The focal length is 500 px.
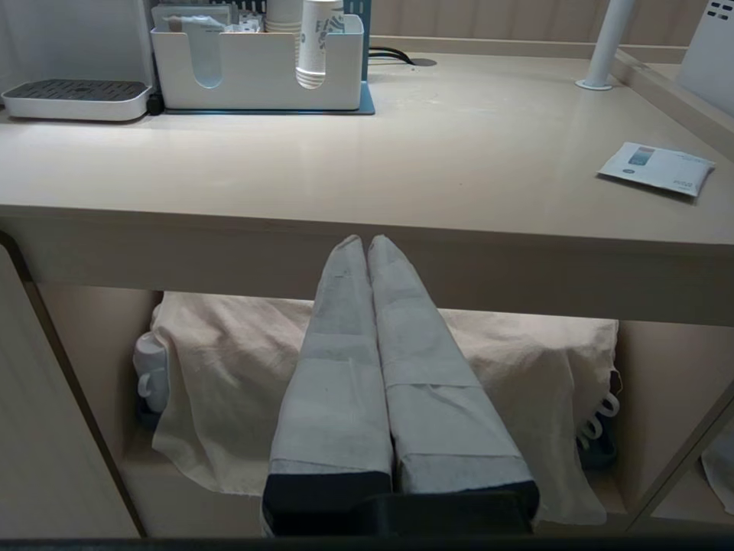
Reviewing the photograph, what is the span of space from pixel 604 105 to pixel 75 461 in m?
0.99

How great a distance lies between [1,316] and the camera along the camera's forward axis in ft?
1.79

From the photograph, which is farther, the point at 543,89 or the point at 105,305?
the point at 543,89

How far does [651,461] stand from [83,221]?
820mm

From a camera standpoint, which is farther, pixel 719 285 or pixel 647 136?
pixel 647 136

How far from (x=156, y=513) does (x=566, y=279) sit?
799mm

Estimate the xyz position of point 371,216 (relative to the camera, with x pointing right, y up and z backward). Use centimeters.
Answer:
(0.4, 5.7, -48.3)

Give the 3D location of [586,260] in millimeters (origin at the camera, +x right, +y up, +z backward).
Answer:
(208, 14, -492)

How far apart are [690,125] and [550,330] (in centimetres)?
33.8

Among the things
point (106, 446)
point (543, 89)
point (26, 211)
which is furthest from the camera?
point (543, 89)

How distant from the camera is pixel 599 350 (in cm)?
78.2

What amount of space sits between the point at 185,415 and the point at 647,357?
72.4cm

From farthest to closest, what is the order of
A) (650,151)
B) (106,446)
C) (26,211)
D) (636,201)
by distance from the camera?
(106,446) > (650,151) > (636,201) > (26,211)

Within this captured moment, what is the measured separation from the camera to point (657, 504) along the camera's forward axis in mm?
781

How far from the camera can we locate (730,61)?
708 millimetres

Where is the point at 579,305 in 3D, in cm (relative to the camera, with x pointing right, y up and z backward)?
(21.8, -3.1, -53.0)

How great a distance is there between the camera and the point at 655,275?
503 mm

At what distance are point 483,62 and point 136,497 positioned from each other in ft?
3.39

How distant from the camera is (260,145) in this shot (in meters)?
0.61

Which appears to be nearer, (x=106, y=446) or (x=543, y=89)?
(x=106, y=446)

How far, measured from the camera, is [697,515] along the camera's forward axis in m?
0.82

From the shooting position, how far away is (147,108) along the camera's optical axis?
2.218 feet

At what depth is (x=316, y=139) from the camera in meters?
0.63
